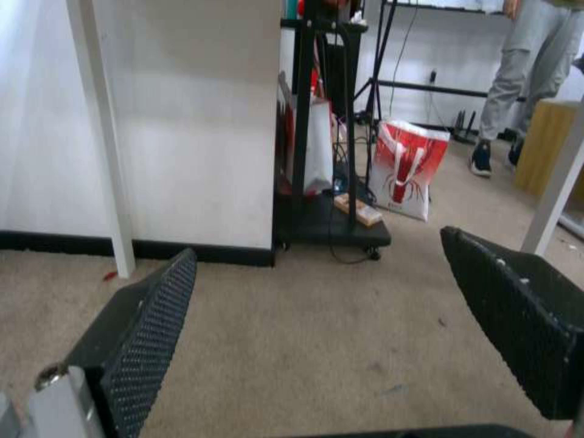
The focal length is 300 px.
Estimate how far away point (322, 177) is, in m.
1.106
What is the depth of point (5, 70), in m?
0.745
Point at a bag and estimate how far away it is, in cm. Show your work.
Location: (410, 151)
Opposite edges: (373, 159), (432, 175)
Apparent size = √((432 - 373)² + (175 - 159)²) = 61 px
Physical size ≈ 25.5 cm
Distance = focal length · physical size / apparent size = 300 · 25.5 / 61 = 125.4 cm
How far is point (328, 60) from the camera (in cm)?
256.4
